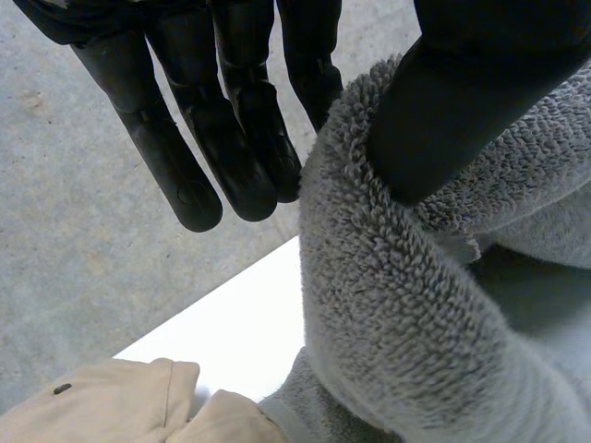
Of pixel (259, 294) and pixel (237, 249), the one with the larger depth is pixel (237, 249).
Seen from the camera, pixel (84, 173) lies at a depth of 578 mm.
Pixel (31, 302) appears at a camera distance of 569 mm.
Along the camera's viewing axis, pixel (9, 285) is 555 mm out.
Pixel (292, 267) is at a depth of 600 mm.
